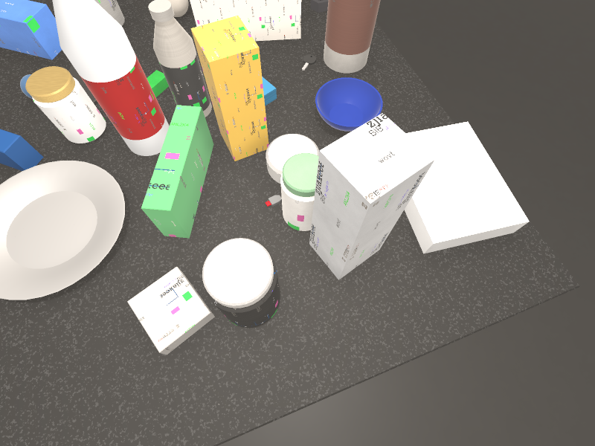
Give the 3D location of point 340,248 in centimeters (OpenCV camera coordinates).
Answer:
(5.0, 3.0, 39.3)

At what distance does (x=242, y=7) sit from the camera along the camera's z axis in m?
0.63

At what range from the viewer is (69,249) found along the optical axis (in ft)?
1.58

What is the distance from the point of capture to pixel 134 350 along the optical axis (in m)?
0.42

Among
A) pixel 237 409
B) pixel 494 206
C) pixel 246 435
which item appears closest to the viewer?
pixel 237 409

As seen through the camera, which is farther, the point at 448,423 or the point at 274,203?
the point at 448,423

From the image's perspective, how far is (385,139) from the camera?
0.30 meters

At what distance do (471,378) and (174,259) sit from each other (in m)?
1.02

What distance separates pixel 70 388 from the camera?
0.41 m

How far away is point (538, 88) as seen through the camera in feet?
5.36

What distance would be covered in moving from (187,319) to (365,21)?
0.55 metres

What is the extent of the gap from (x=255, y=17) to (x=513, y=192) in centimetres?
122.9

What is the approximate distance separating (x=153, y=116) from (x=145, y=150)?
0.07m

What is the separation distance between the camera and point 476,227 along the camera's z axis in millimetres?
463

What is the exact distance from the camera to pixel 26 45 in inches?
25.54

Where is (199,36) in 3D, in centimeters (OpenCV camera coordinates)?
(-11.9, -22.7, 40.7)

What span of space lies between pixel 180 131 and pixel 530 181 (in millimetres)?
1457

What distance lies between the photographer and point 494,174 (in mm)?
503

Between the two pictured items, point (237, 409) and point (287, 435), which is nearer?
point (237, 409)

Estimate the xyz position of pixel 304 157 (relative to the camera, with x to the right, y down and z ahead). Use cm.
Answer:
(0.9, -8.3, 42.4)

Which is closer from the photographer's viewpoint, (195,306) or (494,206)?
(195,306)

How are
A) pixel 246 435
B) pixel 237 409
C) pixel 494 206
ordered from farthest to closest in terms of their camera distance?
pixel 246 435 > pixel 494 206 > pixel 237 409

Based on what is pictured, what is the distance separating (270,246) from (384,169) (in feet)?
0.81
